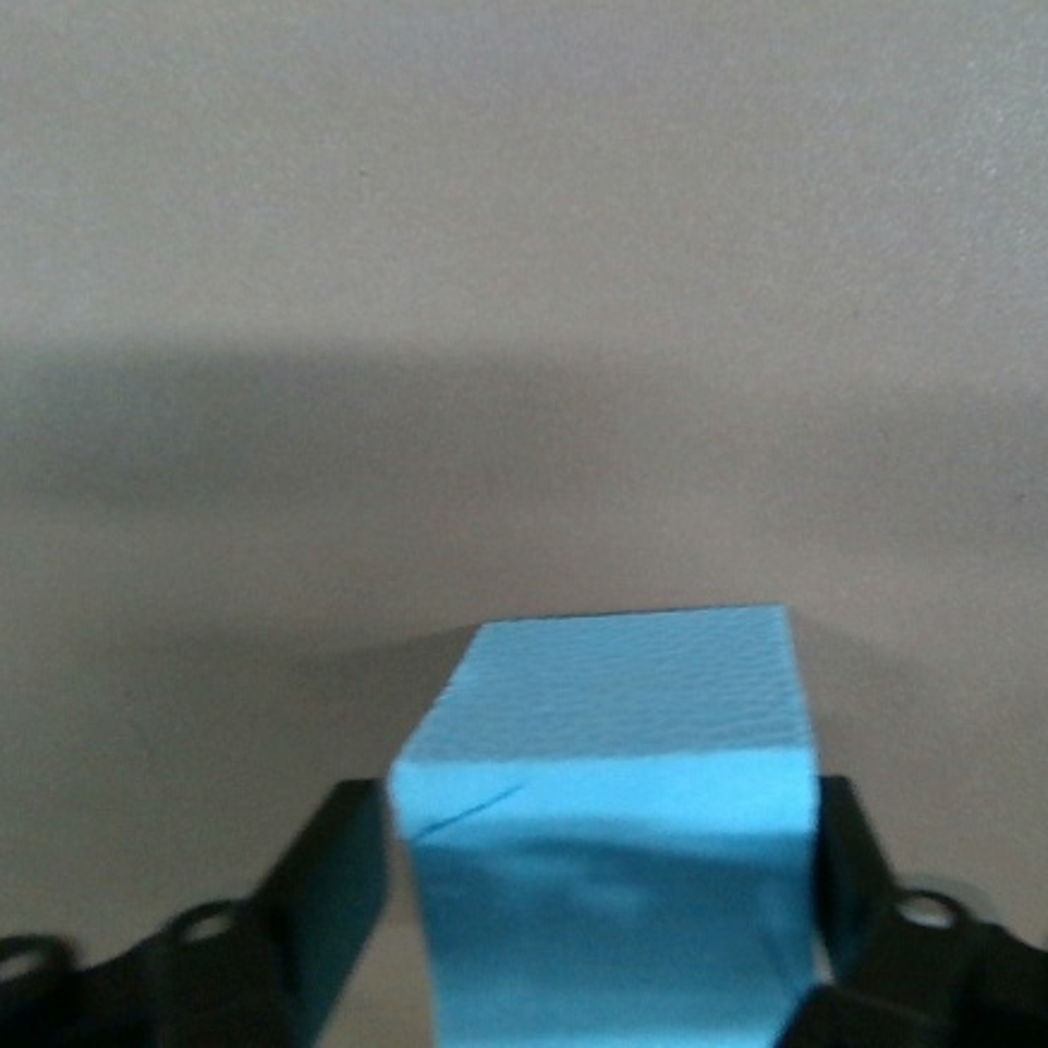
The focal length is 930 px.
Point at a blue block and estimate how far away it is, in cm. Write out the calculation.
Position in the image: (606, 783)
Edge pixels: (400, 827), (814, 827)
Span in the image = 814 - 400 = 414 px
Physical span ~ 5.6 cm
Distance = focal length * physical span / span in the image = 930 * 5.6 / 414 = 12.6 cm
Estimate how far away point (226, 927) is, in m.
0.110
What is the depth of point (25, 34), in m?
0.163
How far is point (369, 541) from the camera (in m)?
0.179
